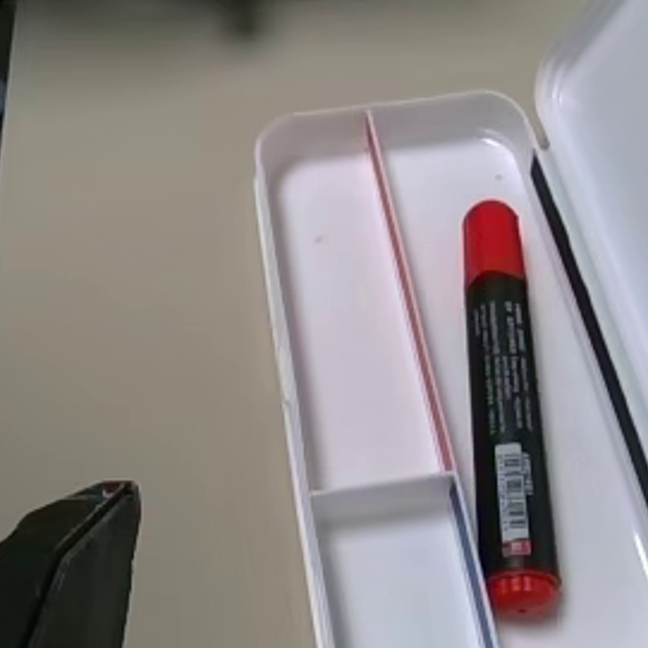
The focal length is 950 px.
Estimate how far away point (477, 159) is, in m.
0.293
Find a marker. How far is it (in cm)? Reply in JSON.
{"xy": [520, 551], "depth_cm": 21.8}
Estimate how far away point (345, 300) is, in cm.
26.9
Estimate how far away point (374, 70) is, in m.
0.320
